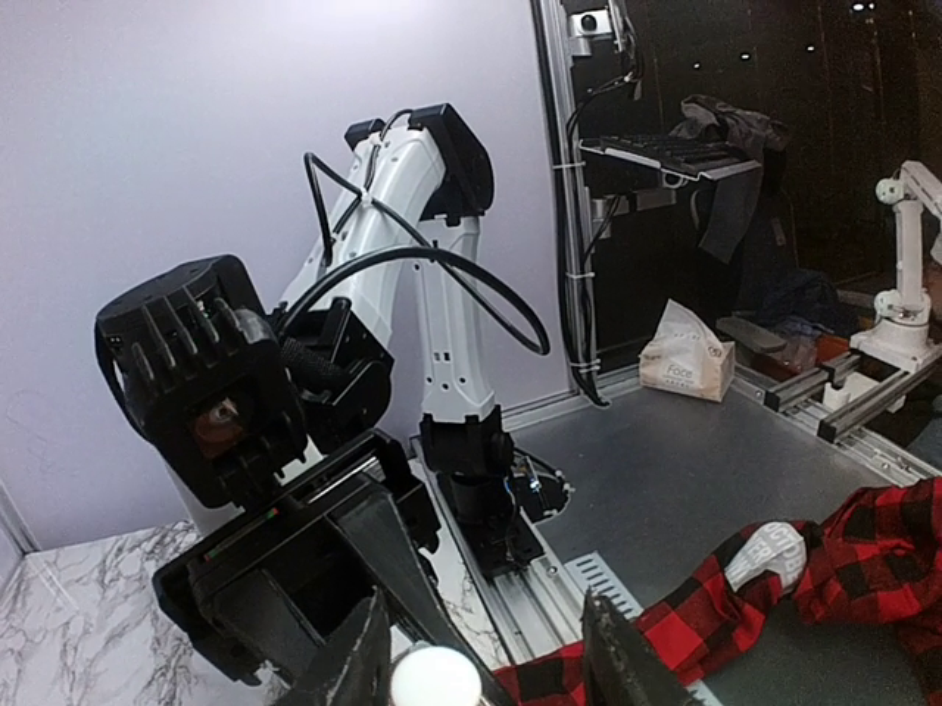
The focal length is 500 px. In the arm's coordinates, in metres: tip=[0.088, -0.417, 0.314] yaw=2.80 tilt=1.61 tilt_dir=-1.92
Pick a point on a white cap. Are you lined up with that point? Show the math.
White cap: at (436, 675)
Going straight down, the gripper lands at: (500, 683)
Gap right in the image ≈ -0.007 m
Gap up in the image ≈ -0.018 m
Image right, in the arm's axes = (cos(yaw), sin(yaw)) = (cos(2.80), sin(2.80)) = (-0.942, 0.335)
Image up, in the arm's axes = (-sin(yaw), cos(yaw)) = (-0.335, -0.942)
Move = gap right · image right + gap up · image up = -0.007 · (-0.942, 0.335) + (-0.018) · (-0.335, -0.942) = (0.013, 0.015) m
New position = tip + move = (0.088, -0.417) + (0.013, 0.015) = (0.101, -0.402) m
Distance to move = √(0.013² + 0.015²) = 0.01985 m
Lined up (within 0.02 m)? 0.01985 < 0.02, so yes
